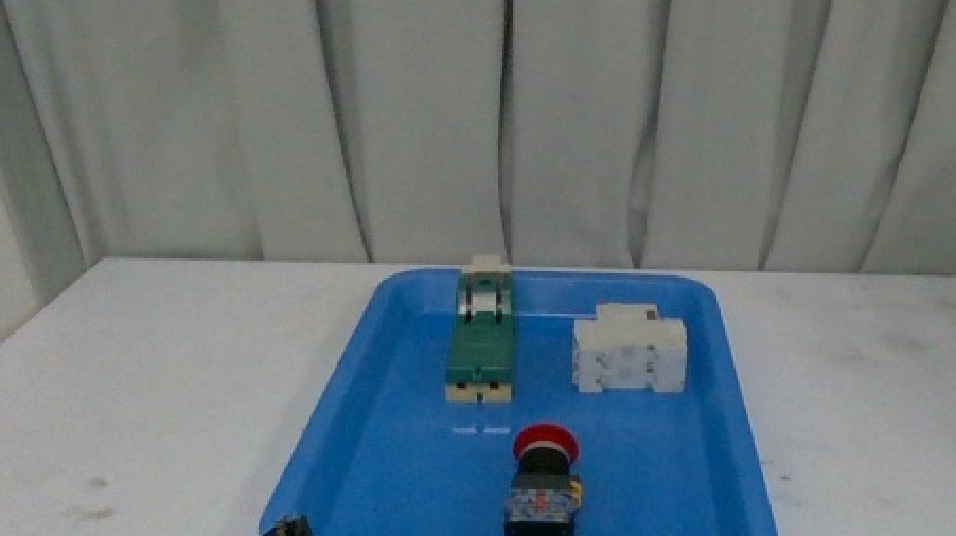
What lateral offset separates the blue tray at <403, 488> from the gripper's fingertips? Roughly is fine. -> That's 0.11 meters left.
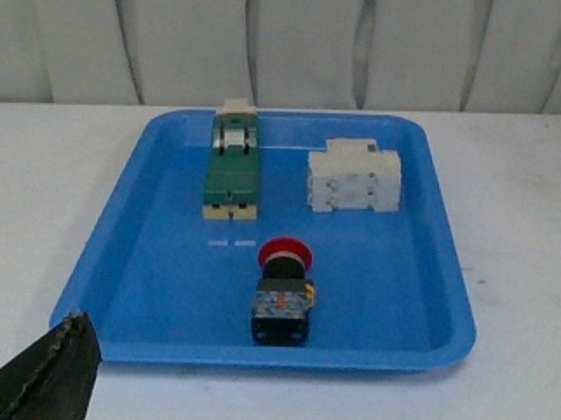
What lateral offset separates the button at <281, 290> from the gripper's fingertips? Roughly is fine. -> That's 0.02 meters left.
